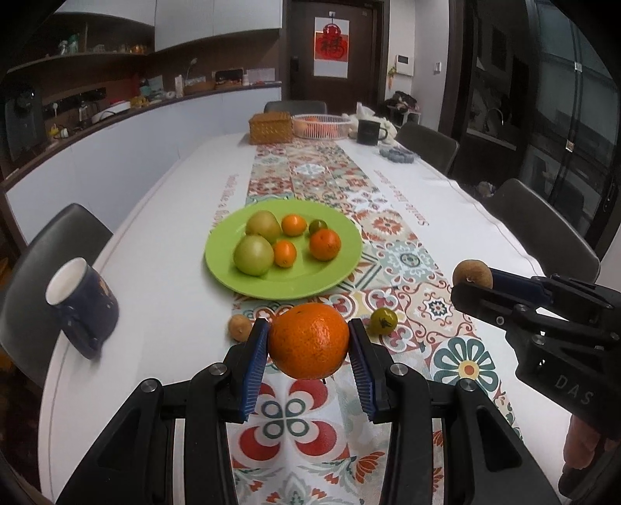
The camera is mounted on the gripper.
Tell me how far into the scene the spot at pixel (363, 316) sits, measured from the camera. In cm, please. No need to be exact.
26

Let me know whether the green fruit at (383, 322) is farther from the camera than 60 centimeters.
no

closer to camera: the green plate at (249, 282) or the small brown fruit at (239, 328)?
small brown fruit

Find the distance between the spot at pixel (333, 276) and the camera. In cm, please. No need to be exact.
28

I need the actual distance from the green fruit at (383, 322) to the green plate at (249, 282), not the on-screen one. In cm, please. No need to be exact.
16

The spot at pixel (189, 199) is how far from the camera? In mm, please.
476

